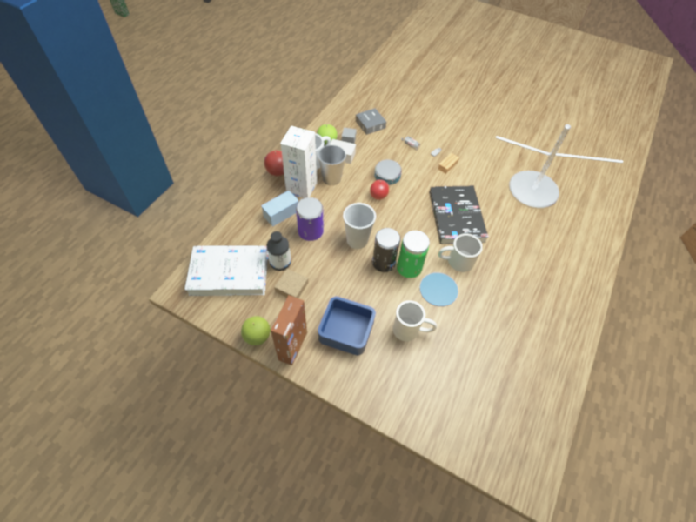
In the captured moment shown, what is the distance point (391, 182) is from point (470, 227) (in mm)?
283

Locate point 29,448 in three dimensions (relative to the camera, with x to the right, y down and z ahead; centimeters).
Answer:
(-123.3, 72.5, 176.1)

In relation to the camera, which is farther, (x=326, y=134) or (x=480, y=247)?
(x=326, y=134)

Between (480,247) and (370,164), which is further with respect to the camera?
(370,164)

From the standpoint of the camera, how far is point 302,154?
1238mm

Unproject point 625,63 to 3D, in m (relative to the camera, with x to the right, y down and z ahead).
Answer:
(1.118, -0.793, 1.832)

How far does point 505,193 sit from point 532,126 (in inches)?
13.95

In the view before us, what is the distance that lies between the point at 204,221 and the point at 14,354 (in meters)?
1.01

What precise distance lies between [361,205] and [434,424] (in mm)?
582

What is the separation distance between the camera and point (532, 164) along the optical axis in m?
1.50

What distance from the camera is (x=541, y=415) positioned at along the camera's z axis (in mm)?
1050

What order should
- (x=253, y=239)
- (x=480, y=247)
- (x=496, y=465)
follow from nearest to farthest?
(x=496, y=465) → (x=480, y=247) → (x=253, y=239)

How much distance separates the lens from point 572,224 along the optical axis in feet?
4.48

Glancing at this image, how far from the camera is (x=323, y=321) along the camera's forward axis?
111.0cm

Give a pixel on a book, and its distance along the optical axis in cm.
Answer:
(227, 271), 120.0 cm

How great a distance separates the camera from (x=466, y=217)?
133.4 centimetres

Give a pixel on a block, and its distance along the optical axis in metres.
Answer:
(448, 163), 1.460 metres

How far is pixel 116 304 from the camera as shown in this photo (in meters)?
2.11

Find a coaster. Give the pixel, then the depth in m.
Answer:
[438,289], 1.223 m

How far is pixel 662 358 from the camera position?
6.702 feet
